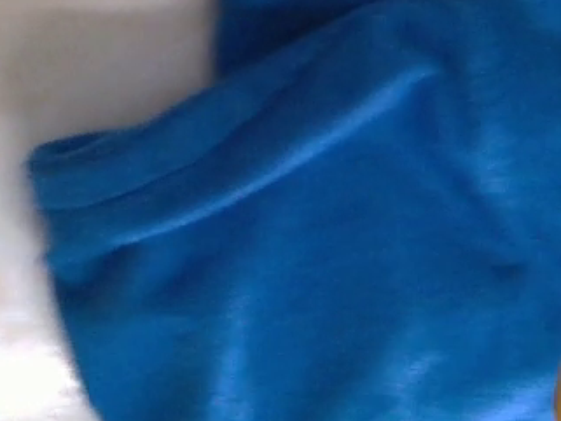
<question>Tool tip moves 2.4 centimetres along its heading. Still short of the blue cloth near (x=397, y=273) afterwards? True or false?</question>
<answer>True.</answer>
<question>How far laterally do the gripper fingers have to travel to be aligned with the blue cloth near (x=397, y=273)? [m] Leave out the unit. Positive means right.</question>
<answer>+0.03</answer>
